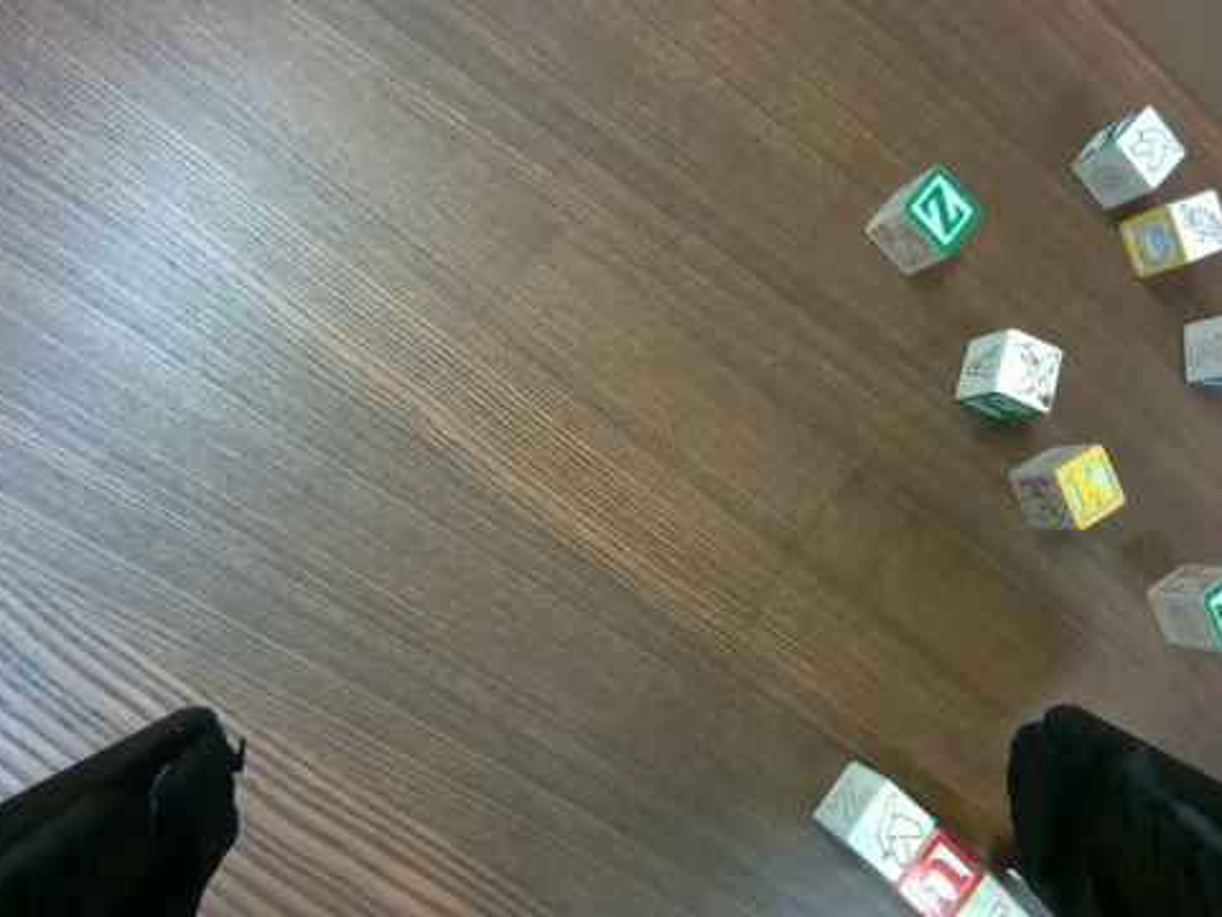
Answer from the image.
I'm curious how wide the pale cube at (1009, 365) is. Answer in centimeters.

3.8

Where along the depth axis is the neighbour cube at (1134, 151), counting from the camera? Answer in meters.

0.385

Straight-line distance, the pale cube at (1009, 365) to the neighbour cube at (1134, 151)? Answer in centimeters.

12.9

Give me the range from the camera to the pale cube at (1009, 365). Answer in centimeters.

35.8

